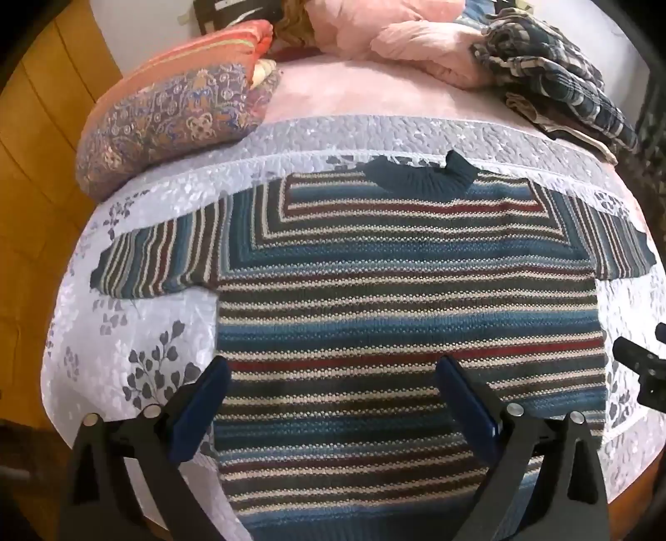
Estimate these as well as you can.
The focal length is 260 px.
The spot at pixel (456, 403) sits nine centimetres from the camera.
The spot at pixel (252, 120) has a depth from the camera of forty-six centimetres.
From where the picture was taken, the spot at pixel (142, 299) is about thirty-two centimetres away.
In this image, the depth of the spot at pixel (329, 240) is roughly thirty-one centimetres.
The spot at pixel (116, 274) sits thirty-five centimetres from the camera.
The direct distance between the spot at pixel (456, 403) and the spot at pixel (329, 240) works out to twenty-five centimetres.
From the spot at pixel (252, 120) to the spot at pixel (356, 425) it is fifty-eight centimetres.
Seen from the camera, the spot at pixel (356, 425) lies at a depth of twenty-two centimetres.
